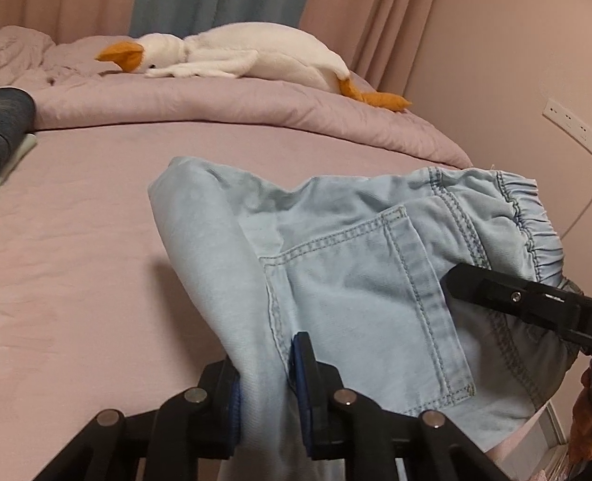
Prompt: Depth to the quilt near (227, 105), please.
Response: About 528 mm

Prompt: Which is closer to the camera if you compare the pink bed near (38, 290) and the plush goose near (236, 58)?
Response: The pink bed

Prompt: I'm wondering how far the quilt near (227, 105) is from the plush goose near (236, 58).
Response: About 207 mm

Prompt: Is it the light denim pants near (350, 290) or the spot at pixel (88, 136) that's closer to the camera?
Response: The light denim pants near (350, 290)

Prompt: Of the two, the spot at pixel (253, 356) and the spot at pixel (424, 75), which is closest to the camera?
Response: The spot at pixel (253, 356)

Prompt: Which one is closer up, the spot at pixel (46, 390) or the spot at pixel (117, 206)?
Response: The spot at pixel (46, 390)

